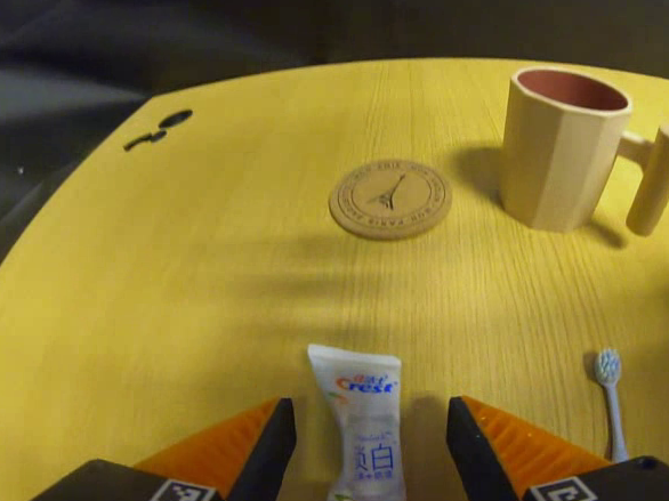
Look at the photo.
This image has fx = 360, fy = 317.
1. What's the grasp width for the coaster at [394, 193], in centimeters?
8.9 cm
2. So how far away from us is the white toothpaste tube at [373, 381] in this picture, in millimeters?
166 mm
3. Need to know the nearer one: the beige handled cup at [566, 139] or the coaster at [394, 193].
the beige handled cup
